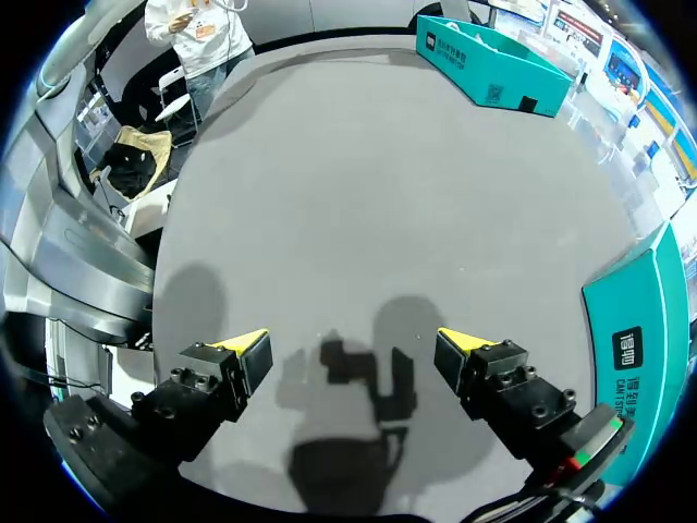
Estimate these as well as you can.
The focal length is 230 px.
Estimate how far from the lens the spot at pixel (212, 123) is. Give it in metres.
About 0.398 m.
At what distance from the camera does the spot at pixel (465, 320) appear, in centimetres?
About 21.2 cm.
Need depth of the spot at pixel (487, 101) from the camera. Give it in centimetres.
About 34.7 cm.
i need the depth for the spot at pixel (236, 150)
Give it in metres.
About 0.341 m.
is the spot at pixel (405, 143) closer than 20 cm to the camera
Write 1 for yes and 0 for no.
0
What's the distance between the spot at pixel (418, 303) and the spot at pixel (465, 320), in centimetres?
About 5.5 cm.
